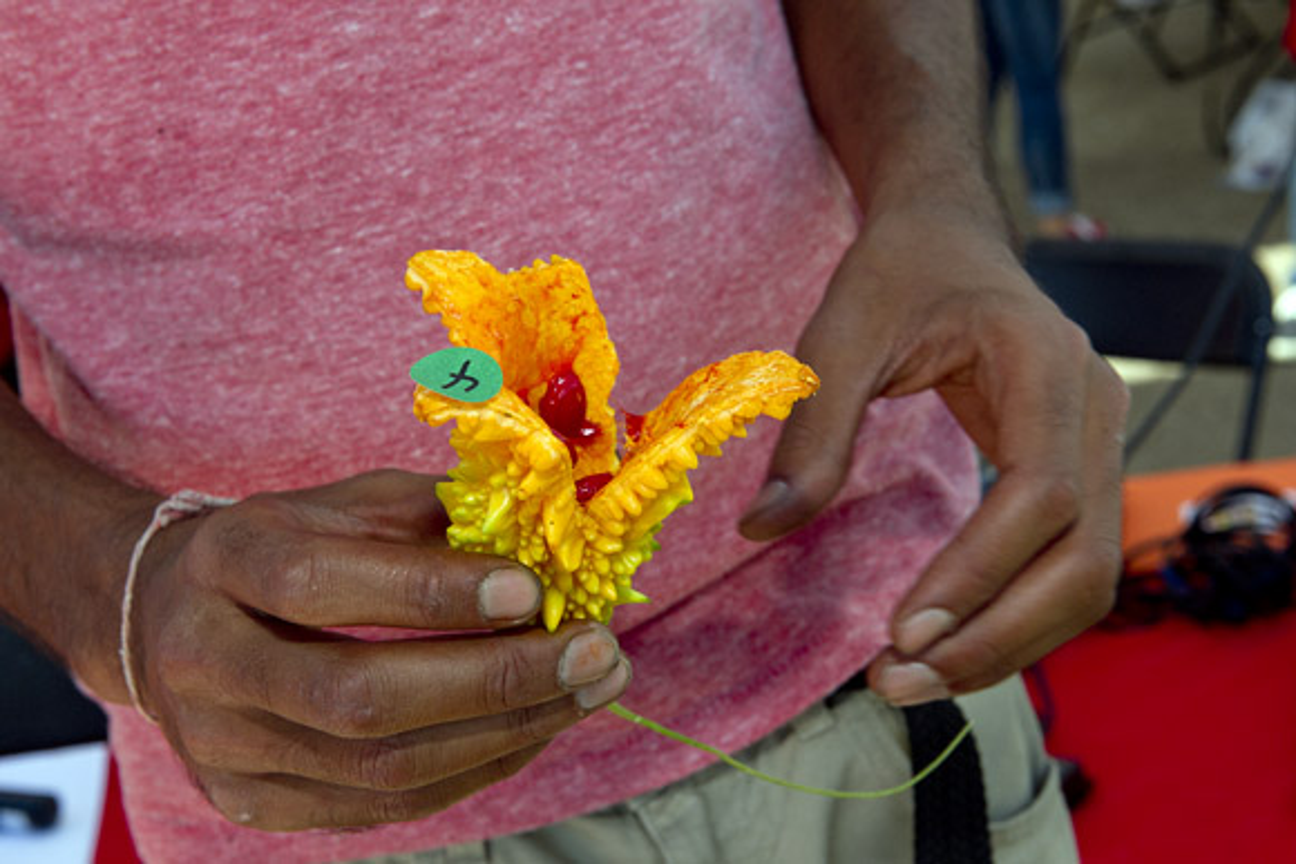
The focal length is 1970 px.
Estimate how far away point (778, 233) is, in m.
0.685
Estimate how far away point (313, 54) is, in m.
0.610
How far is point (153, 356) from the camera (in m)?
0.646
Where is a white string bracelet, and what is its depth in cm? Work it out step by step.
Location: (159, 521)
Endpoints: (130, 702), (184, 490)
Size in the image = √((184 - 130)² + (702 - 490)²) = 219 px
Real size ≈ 6.4 cm
Depth = focal length · real size / size in the image = 1970 · 6.4 / 219 = 57.6 cm
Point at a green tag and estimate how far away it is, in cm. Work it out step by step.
Location: (459, 373)
Endpoints: (410, 369), (503, 378)
Size in the image = √((503 - 410)² + (378 - 369)²) = 93 px
Real size ≈ 2.3 cm
Depth = focal length · real size / size in the image = 1970 · 2.3 / 93 = 48.7 cm
